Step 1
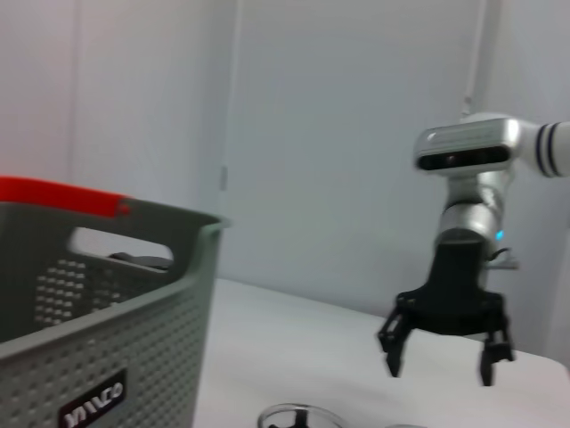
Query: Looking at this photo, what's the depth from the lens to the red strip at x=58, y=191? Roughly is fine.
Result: 528 mm.
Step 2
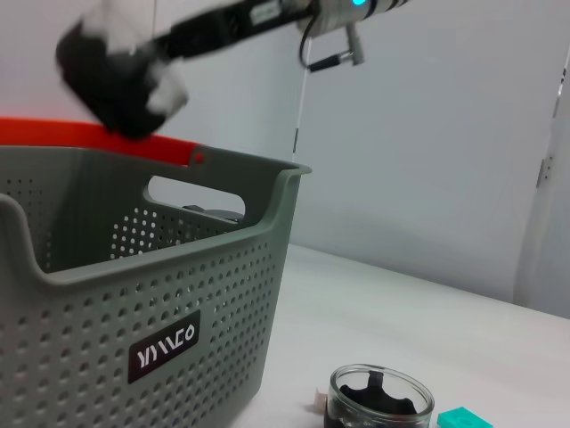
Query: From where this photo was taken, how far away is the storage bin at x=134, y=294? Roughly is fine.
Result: 261 mm.
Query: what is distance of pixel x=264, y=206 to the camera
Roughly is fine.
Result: 457 mm.
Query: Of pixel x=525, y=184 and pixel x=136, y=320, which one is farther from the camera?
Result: Pixel x=525, y=184.
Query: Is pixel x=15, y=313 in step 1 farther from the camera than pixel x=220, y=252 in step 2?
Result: Yes.
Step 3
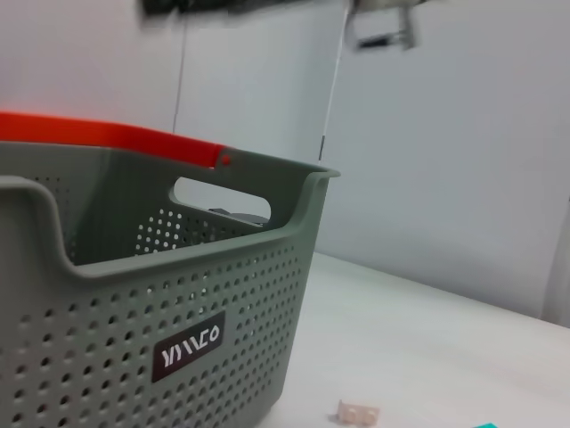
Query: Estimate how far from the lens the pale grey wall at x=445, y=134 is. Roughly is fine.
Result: 861 mm.
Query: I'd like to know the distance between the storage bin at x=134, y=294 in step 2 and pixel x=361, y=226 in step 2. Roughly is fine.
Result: 704 mm.
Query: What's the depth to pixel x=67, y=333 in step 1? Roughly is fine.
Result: 269 mm.
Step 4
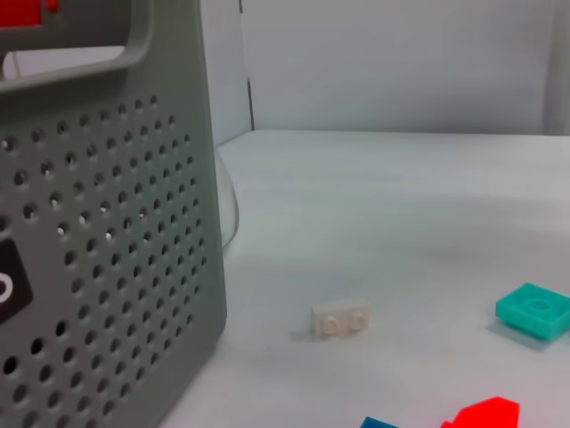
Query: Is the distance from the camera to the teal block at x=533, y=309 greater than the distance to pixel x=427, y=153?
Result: No.
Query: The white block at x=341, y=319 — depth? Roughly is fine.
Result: 299 mm.
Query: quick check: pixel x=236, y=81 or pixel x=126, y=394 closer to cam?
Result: Pixel x=126, y=394.
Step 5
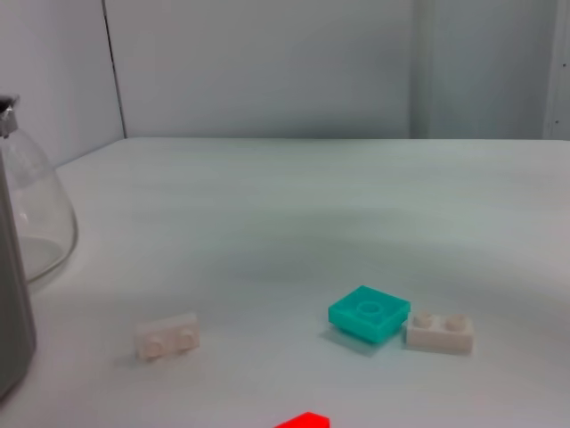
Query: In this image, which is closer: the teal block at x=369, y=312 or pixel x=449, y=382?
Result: Pixel x=449, y=382.
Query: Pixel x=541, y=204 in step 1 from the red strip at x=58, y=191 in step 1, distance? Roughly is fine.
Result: 703 mm.
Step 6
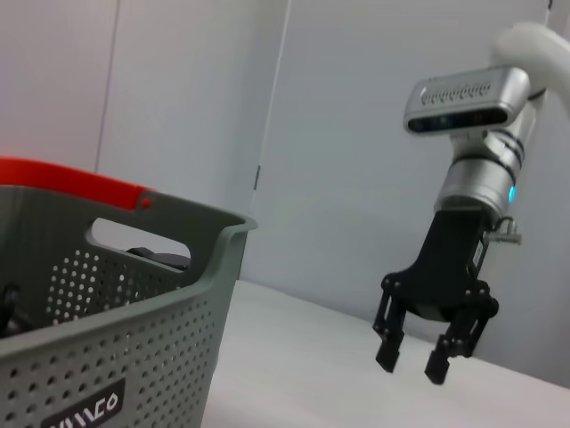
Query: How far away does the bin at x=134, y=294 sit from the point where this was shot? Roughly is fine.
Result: 481 mm.
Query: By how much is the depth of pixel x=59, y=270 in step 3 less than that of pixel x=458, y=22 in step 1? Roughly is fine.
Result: 651 mm.
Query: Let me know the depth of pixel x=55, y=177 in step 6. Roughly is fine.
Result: 505 mm.
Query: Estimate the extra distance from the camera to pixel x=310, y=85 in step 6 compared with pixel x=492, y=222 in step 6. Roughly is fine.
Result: 467 mm.
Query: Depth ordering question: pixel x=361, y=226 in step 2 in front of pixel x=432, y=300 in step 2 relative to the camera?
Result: No.
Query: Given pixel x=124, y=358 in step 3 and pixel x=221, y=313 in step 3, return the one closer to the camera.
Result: Pixel x=124, y=358 in step 3.
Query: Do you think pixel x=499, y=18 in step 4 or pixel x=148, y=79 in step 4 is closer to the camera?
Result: Pixel x=148, y=79 in step 4.
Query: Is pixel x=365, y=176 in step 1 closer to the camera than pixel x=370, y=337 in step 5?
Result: No.
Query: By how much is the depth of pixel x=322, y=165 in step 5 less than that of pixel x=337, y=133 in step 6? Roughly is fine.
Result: 313 mm.
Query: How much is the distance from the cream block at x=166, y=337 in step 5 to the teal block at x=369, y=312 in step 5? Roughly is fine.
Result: 105 mm.
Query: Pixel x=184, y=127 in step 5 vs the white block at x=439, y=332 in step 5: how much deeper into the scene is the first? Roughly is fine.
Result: 492 mm.
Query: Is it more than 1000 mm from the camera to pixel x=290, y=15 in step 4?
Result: No.
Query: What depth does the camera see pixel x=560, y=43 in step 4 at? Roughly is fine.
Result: 651 mm.
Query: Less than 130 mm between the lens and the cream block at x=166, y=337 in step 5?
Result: No.
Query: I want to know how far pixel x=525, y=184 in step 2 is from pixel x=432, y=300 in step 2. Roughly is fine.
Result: 236 mm.
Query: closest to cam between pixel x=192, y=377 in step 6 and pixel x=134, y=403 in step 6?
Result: Pixel x=134, y=403 in step 6.
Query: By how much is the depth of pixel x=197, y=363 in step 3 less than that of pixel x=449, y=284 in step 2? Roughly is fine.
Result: 594 mm.
